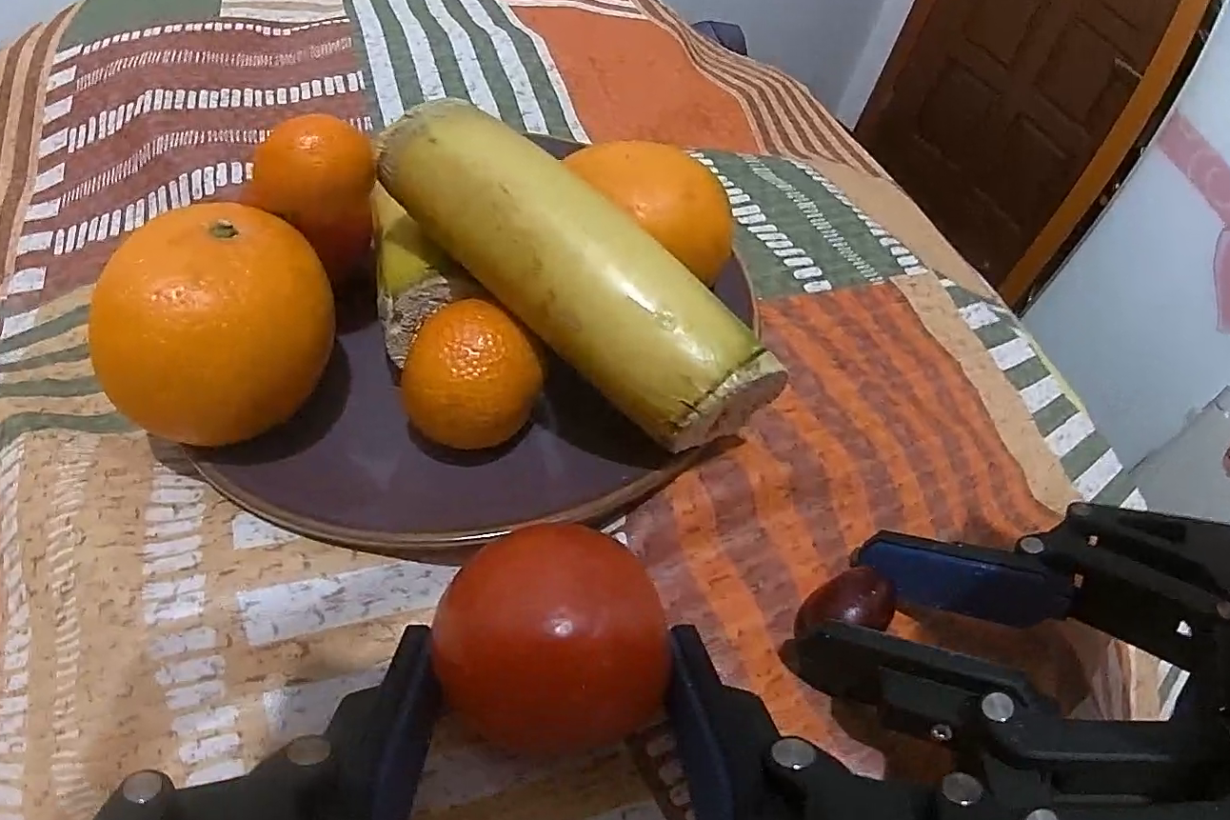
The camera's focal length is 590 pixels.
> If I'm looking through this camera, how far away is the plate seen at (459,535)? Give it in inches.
5.0 inches
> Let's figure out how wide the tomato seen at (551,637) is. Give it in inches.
1.7 inches
